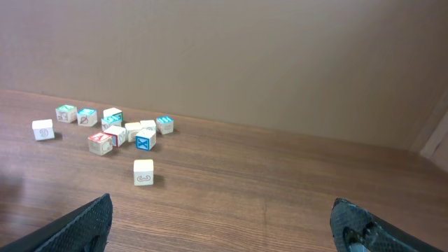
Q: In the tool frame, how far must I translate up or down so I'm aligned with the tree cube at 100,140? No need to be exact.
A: 13 cm down
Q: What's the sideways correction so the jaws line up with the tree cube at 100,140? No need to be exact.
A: 23 cm to the left
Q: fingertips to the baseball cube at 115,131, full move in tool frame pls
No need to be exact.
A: 21 cm to the left, then 13 cm down, then 33 cm forward
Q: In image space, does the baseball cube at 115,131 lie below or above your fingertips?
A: above
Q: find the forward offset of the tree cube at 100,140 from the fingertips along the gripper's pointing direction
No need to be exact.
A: approximately 30 cm
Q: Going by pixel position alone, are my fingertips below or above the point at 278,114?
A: below
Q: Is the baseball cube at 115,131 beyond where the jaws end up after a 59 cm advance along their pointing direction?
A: no
